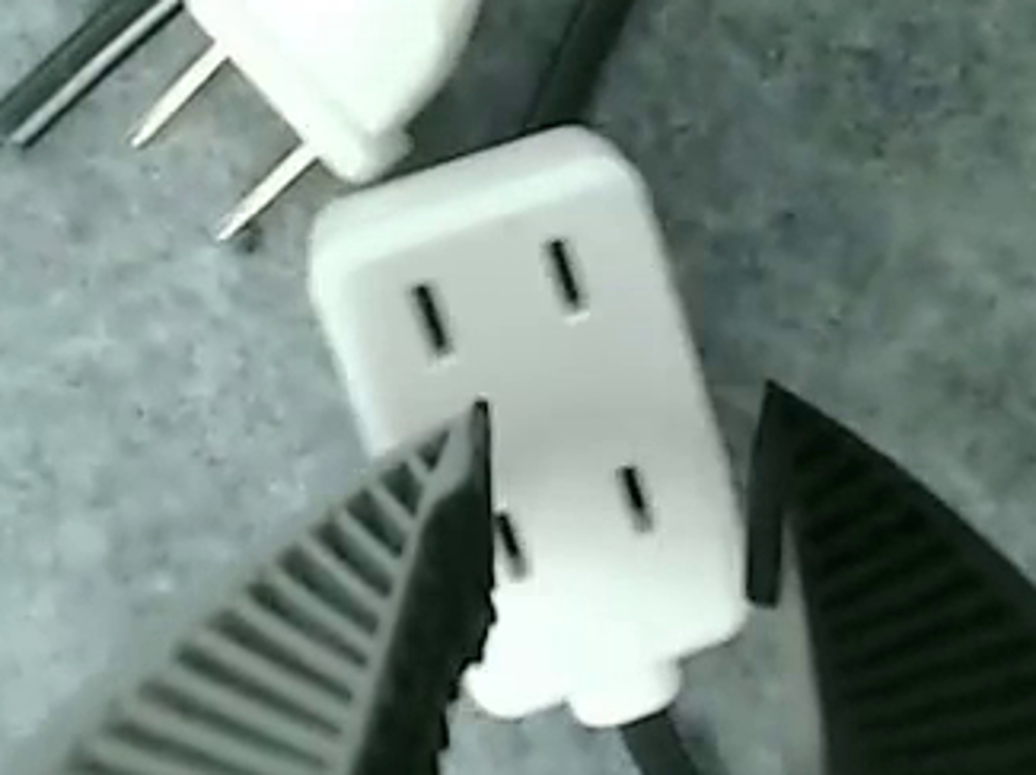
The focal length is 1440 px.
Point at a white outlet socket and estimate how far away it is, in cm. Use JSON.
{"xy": [530, 406], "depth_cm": 12.0}
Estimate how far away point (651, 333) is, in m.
0.119
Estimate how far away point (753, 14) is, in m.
0.144
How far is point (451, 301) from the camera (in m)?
0.119
